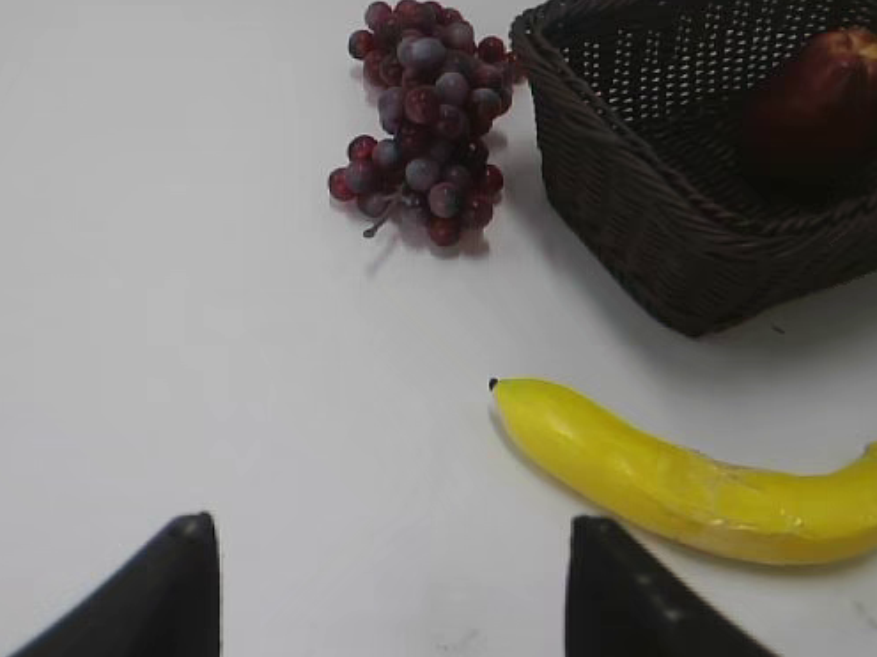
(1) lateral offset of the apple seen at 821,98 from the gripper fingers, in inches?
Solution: 8.8 inches to the right
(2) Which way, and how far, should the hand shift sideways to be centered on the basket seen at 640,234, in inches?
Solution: 4.7 inches to the right
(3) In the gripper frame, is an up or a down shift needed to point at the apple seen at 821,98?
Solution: up
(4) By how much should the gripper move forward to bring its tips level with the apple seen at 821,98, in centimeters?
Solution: 36.7 centimeters
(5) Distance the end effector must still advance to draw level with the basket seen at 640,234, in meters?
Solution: 0.296 meters
